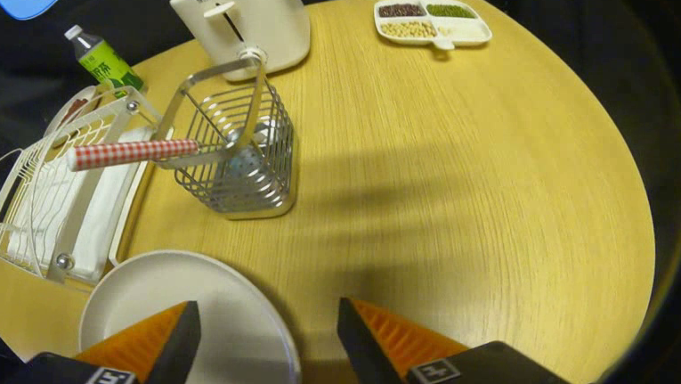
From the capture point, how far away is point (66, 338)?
18.8 centimetres

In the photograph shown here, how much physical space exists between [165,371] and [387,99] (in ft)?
0.954

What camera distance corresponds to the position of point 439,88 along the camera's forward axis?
0.269m

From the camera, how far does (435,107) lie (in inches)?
10.11

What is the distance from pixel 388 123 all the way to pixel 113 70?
0.438 meters

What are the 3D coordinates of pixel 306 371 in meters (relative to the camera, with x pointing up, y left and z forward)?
(-0.135, 0.014, 0.157)

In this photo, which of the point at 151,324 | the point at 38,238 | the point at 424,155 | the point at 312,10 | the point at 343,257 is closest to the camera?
the point at 151,324

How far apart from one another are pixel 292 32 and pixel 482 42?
23.7 cm

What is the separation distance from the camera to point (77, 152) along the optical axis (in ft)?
0.312

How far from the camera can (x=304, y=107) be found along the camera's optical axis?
293mm

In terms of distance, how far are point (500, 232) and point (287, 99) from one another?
0.848 ft

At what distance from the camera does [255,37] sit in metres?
0.276

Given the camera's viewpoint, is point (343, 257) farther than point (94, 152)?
Yes

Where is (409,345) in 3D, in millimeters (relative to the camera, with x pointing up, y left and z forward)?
(-67, -31, 97)

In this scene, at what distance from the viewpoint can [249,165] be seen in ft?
0.610

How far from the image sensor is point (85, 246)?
24.2cm

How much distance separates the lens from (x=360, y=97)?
28.4 centimetres

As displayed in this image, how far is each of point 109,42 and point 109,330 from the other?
744 millimetres

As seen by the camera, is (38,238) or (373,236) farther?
(38,238)

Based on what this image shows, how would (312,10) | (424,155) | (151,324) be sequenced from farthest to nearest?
(312,10)
(424,155)
(151,324)

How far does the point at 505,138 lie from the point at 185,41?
2.258ft

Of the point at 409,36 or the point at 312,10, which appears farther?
the point at 312,10

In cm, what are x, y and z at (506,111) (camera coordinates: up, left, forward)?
(8.4, -16.5, 23.7)
